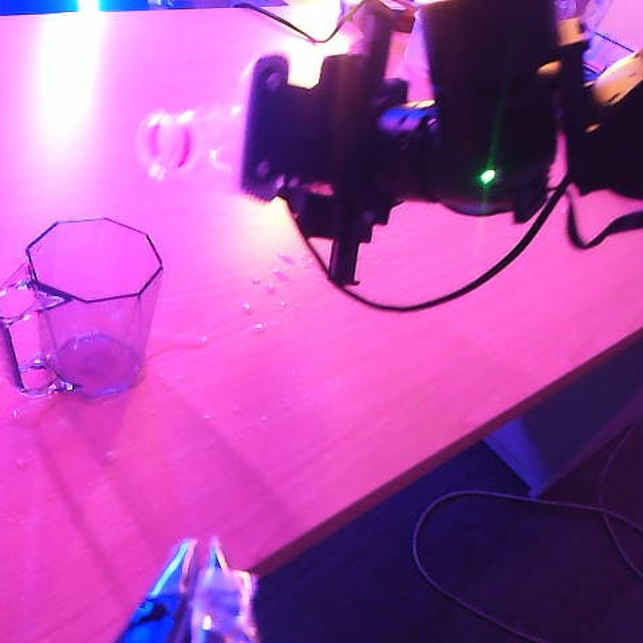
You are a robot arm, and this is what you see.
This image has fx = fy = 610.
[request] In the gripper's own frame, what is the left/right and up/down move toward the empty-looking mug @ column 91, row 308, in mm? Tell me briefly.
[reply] Shift 92 mm left and 86 mm down.
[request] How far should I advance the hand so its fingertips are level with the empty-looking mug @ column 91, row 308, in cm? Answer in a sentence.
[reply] To be level with the empty-looking mug @ column 91, row 308, the gripper must still advance 25.1 cm.
